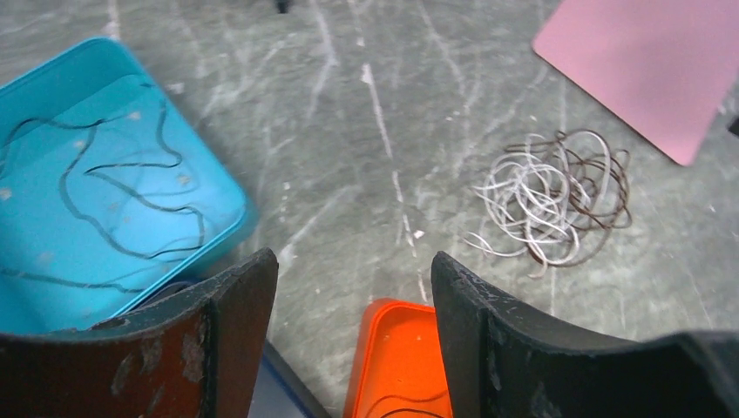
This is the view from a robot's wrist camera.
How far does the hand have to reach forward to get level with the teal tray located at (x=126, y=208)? ~119 millimeters
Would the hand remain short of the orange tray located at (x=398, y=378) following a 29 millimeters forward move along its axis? no
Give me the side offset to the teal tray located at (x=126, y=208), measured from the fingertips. 200 millimeters to the left
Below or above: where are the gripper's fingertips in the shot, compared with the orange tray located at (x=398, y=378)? above
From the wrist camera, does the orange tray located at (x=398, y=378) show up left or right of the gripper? right
